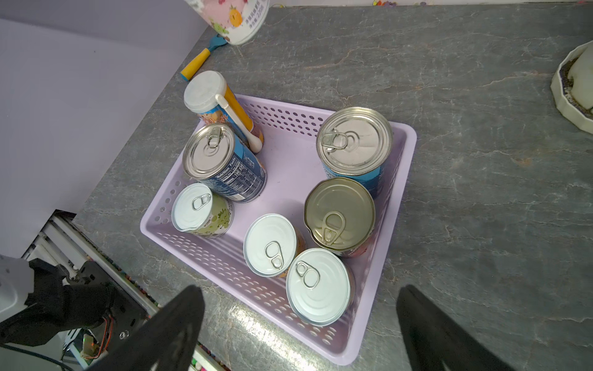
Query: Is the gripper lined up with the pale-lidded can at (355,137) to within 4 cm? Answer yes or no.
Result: no
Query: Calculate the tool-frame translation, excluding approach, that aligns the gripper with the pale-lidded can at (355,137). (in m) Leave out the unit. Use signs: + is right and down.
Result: [0.064, -0.023]
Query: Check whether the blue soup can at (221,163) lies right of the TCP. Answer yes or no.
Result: no
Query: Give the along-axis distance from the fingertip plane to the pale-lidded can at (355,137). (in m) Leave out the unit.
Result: 0.172
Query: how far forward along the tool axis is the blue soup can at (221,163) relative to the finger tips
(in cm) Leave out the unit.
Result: 19.6
